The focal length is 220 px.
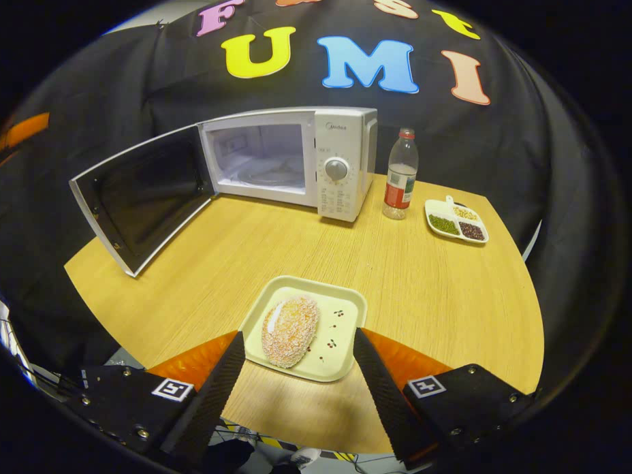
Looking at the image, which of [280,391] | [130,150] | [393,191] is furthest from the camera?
[393,191]

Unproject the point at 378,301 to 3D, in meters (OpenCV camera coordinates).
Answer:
(0.090, 0.102, 0.288)

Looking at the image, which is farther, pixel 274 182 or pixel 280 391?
pixel 274 182

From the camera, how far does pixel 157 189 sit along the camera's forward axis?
0.35 meters

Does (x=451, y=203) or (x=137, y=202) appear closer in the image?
(x=137, y=202)

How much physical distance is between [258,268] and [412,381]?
30.5cm

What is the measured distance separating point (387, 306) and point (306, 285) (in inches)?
4.71

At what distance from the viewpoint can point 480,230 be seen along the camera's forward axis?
0.39 metres

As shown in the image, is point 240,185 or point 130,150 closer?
point 130,150

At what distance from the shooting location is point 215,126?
1.299 ft

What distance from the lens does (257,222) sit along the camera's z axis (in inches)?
17.59

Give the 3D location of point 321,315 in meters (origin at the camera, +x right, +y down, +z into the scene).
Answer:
(0.009, 0.116, 0.268)

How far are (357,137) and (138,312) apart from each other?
0.48 metres

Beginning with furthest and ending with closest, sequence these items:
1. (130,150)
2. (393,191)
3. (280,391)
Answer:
(393,191) → (130,150) → (280,391)

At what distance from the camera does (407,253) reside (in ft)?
1.20

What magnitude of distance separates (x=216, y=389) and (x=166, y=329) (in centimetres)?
24.2

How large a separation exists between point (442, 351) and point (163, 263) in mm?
493

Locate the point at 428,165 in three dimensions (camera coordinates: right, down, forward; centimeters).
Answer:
(39.8, -28.4, 65.1)

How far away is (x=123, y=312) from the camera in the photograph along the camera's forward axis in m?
0.24

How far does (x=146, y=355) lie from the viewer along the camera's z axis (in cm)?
19.0

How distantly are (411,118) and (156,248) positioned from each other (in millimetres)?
834

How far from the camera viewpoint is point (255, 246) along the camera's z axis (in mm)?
385

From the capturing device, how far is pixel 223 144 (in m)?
0.48
